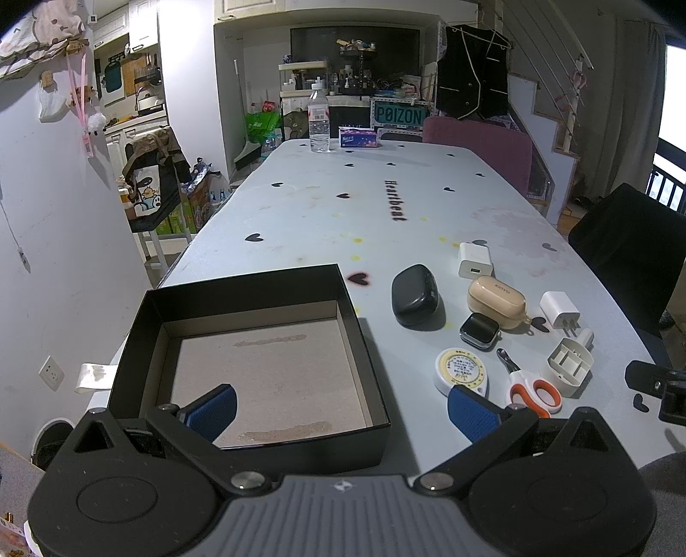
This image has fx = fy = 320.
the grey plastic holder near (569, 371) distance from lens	268 mm
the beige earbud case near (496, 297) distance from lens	321 mm
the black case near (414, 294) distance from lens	325 mm
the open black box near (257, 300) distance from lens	312 mm
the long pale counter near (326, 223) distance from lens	521 mm
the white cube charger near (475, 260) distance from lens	389 mm
